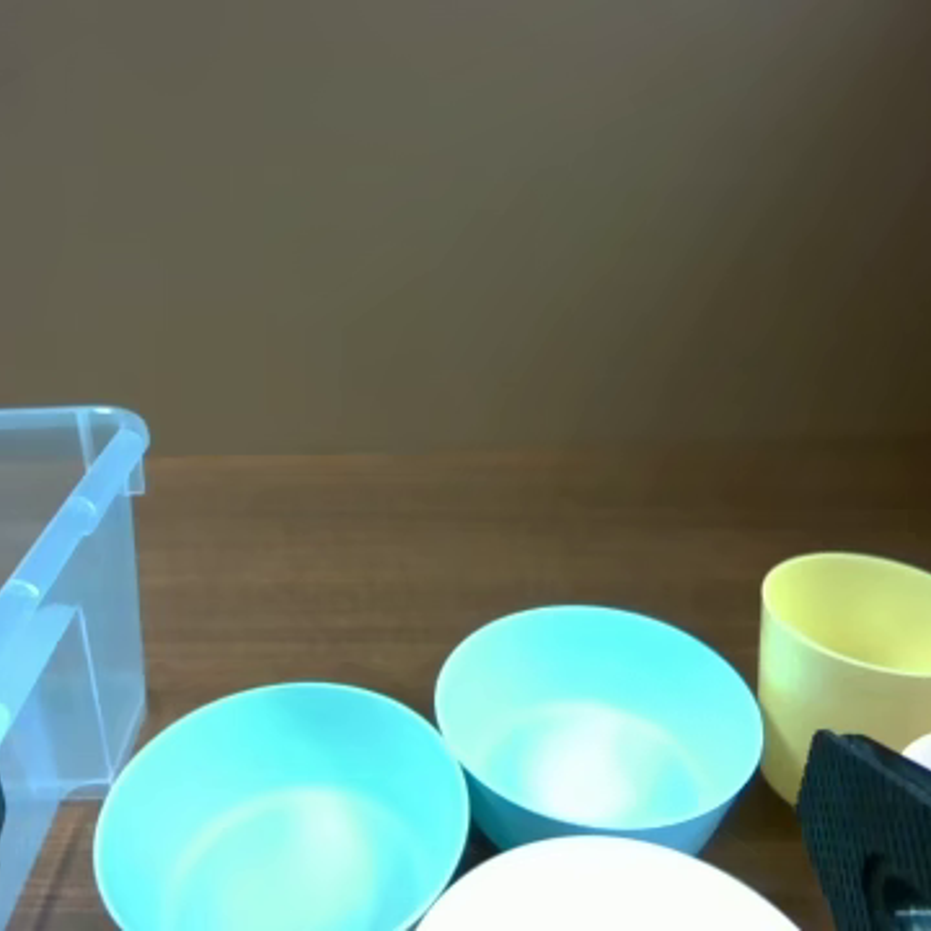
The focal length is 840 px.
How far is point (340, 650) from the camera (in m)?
0.419
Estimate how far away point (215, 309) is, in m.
0.589
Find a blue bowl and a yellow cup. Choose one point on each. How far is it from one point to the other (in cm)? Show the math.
Blue bowl: pixel (283, 826), depth ~ 31.6 cm
Yellow cup: pixel (880, 637), depth ~ 33.8 cm
Offset in the image plane ~ 24.7 cm
Depth offset = 33.8 - 31.6 = 2.2 cm
Total distance = sqrt(offset in the image plane**2 + depth offset**2) = sqrt(24.7**2 + 2.2**2) = 24.8 cm
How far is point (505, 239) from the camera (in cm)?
57.9
